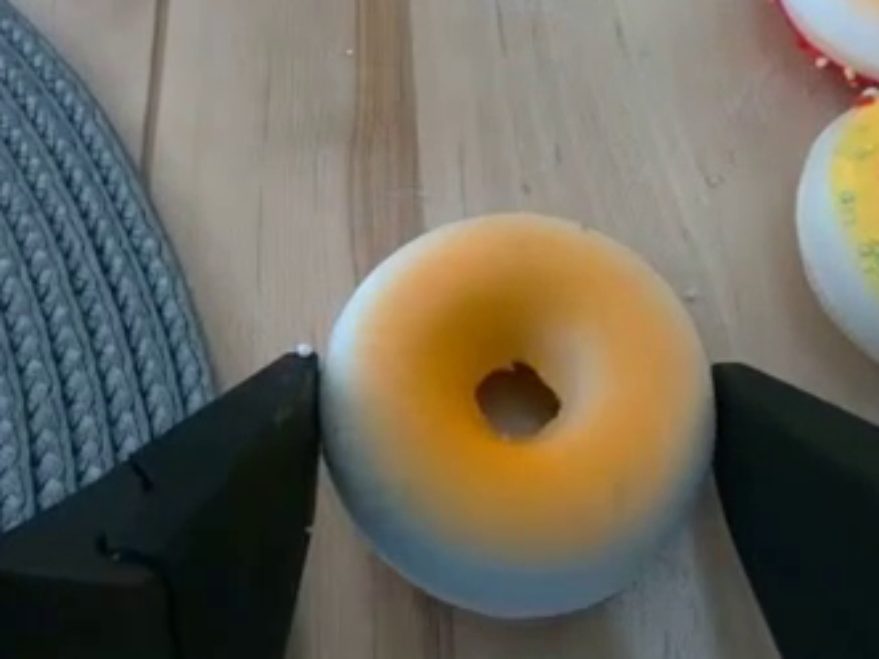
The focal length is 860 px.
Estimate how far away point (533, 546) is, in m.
0.09
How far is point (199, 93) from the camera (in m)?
0.14
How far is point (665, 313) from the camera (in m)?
0.10
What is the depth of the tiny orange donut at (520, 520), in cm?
10.1
